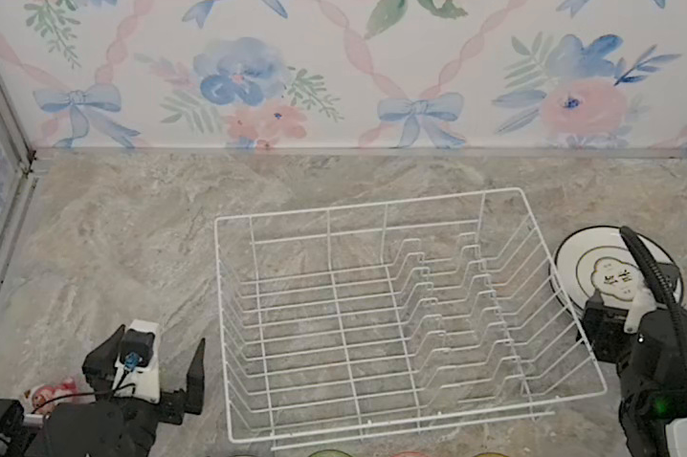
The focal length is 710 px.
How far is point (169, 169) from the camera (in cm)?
121.2
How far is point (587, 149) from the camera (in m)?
1.270
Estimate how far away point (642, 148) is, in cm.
126.7
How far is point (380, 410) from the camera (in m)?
0.928
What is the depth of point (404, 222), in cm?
114.3
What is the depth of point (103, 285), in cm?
105.9
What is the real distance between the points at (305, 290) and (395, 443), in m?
0.258
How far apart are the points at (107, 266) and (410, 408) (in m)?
0.500
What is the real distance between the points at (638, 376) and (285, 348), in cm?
45.3
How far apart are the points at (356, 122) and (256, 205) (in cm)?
22.7
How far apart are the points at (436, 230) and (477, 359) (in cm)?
23.1
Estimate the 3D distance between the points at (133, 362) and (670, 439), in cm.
53.8
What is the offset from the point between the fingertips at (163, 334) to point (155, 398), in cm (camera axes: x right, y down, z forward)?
1.1, 5.8, -8.8
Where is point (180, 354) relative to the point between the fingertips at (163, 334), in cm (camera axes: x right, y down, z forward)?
0.1, 4.3, 10.3
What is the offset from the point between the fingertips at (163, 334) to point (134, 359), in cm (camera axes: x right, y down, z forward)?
0.2, 0.6, -14.1
